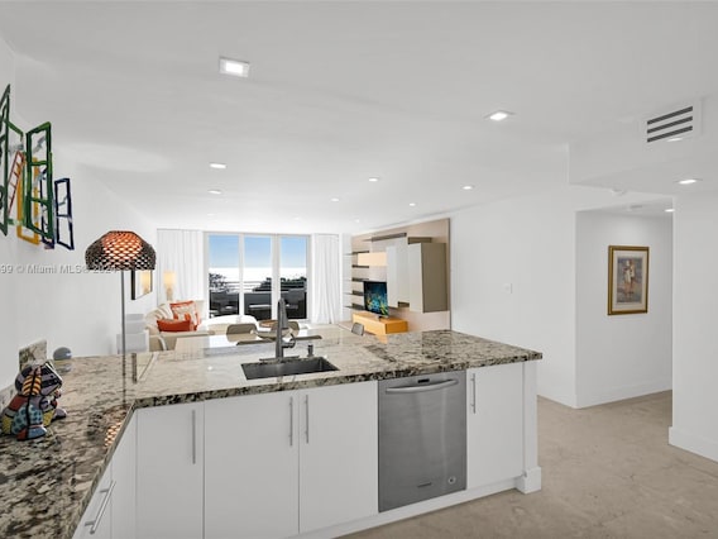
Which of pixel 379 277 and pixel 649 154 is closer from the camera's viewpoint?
pixel 649 154

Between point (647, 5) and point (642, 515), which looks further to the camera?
point (642, 515)

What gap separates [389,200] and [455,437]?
10.9ft

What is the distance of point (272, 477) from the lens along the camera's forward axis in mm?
1966

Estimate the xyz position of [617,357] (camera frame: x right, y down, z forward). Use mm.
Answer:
(2856, 972, 4458)

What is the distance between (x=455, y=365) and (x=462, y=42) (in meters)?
1.64

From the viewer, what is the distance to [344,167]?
344 cm

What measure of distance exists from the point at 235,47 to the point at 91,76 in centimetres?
76

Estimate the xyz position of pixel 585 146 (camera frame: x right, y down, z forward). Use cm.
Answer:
(152, -82, 270)

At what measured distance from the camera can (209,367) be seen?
7.44 feet

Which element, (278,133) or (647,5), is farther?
(278,133)

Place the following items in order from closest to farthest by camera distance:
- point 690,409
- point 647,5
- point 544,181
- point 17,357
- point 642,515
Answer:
point 647,5
point 17,357
point 642,515
point 690,409
point 544,181

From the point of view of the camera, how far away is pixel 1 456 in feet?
4.17

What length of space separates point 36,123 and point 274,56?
1.67m

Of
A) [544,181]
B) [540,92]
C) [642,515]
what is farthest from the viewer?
[544,181]

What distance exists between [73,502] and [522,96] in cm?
235

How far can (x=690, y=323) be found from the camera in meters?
3.29

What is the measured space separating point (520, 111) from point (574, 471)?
2.51m

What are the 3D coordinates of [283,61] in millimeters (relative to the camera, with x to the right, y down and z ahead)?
(-315, -868, 1685)

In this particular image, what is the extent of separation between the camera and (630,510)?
8.02 feet

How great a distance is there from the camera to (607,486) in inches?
107

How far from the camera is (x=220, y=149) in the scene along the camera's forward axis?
2930 millimetres

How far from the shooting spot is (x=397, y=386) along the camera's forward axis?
2.23m
